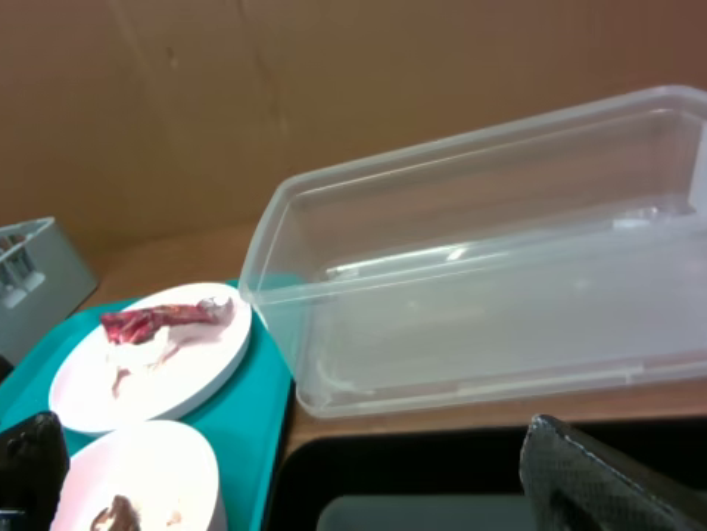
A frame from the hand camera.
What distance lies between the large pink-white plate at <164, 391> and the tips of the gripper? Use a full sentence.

The distance from the fingertips to the large pink-white plate at <164, 391> is 12.6 in.

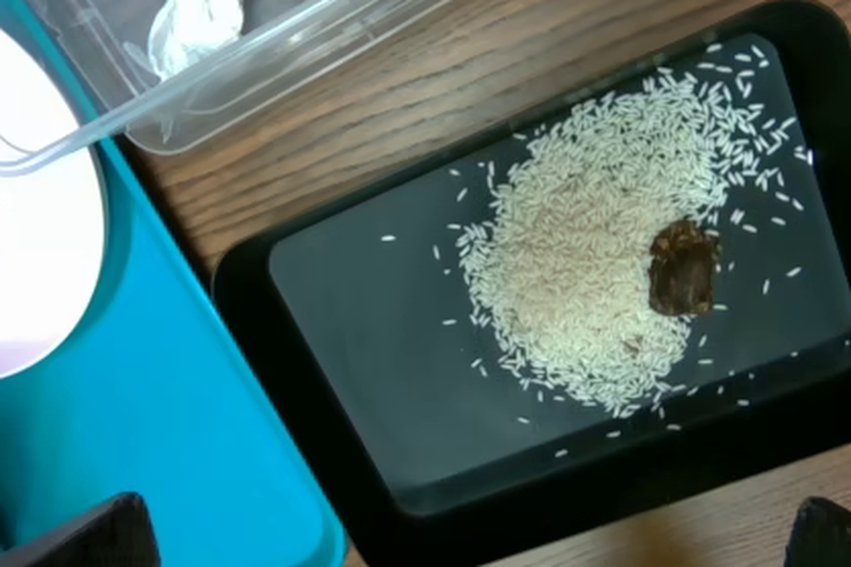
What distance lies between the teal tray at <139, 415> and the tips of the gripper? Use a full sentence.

The distance from the fingertips to the teal tray at <139, 415> is 12.1 in.

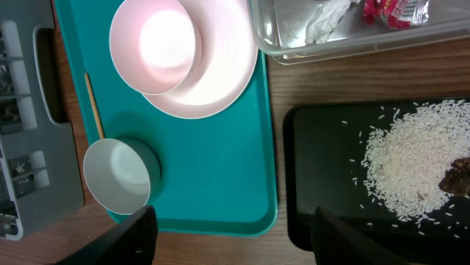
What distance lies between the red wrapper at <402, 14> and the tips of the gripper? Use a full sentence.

The distance from the fingertips to the red wrapper at <402, 14> is 10.3 in.

